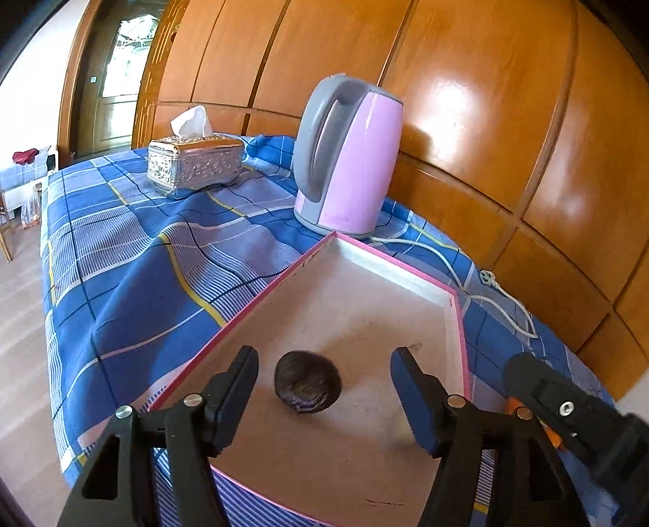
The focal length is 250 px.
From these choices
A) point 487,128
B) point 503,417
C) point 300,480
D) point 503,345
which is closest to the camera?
point 503,417

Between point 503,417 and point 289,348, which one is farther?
point 289,348

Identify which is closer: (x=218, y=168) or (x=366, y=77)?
(x=218, y=168)

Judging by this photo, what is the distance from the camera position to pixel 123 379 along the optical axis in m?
0.108

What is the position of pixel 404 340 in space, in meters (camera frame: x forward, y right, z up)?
(0.239, 0.082, -0.077)

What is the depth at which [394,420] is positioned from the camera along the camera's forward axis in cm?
15.8

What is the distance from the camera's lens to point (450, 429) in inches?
2.28

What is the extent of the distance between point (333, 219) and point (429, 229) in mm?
249

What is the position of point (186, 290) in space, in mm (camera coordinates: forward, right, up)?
(210, -130, -23)

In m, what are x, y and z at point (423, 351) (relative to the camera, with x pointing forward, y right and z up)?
(0.233, 0.102, -0.088)

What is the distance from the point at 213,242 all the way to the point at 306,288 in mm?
135

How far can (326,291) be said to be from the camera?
26.8 cm

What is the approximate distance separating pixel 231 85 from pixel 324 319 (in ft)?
2.730

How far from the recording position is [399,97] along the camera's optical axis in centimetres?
45.4

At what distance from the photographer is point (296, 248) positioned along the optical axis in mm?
336

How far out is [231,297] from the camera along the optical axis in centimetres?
21.7

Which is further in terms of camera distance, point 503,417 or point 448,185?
point 448,185

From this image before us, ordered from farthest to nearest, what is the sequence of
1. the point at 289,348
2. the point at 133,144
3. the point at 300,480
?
1. the point at 133,144
2. the point at 289,348
3. the point at 300,480

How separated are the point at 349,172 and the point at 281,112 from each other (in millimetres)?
429

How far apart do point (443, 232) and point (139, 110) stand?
2.712 m

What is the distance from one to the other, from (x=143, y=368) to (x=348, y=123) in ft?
1.151

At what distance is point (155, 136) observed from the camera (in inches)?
37.46

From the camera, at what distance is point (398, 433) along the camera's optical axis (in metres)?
0.149
